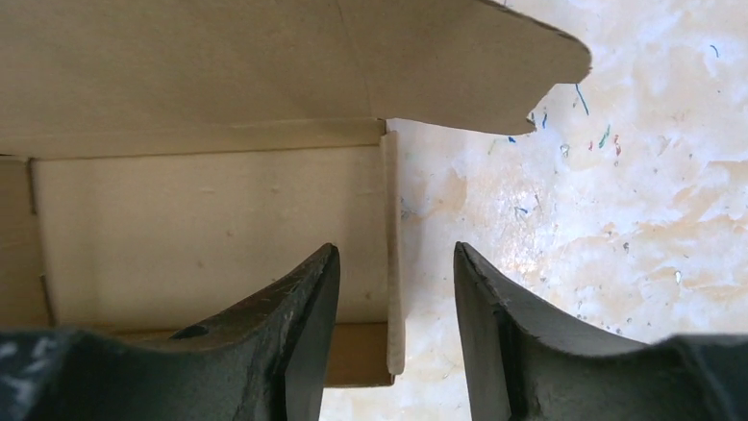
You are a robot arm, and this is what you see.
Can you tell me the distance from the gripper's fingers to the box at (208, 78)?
8.1 cm
